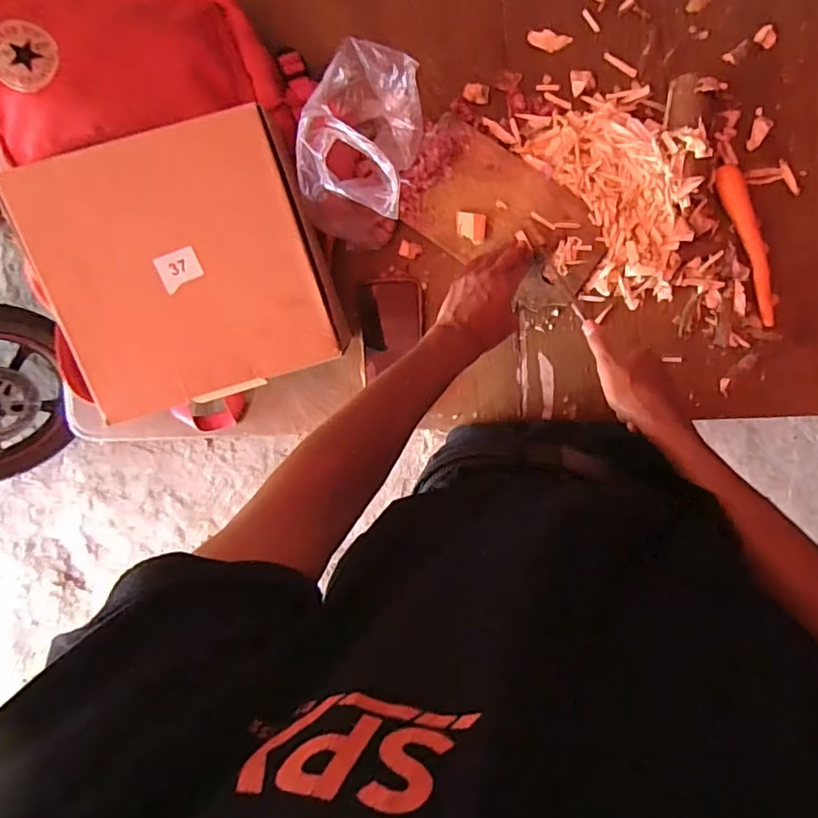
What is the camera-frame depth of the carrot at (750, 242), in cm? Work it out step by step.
Edge pixels: (720, 165), (774, 324)
True size parallel to the image plane ≈ 18.7 cm
Apparent size = sqrt((774 - 720)^2 + (324 - 165)^2) = 168 px
Focal length ≈ 550 px
Distance = focal length * true size / apparent size = 550 * 18.7 / 168 = 61.2 cm
